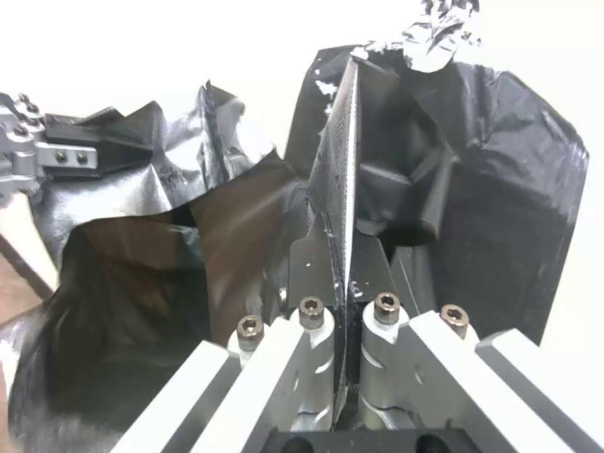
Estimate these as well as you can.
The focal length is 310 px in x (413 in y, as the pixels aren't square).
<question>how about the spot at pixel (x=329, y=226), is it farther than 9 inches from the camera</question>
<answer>no</answer>
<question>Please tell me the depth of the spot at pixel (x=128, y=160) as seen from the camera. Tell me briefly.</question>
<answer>About 8.4 inches.</answer>
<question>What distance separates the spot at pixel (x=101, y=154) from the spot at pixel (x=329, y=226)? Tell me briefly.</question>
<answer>6.6 inches</answer>
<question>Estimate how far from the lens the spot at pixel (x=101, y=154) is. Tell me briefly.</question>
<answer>About 7.9 inches from the camera.</answer>
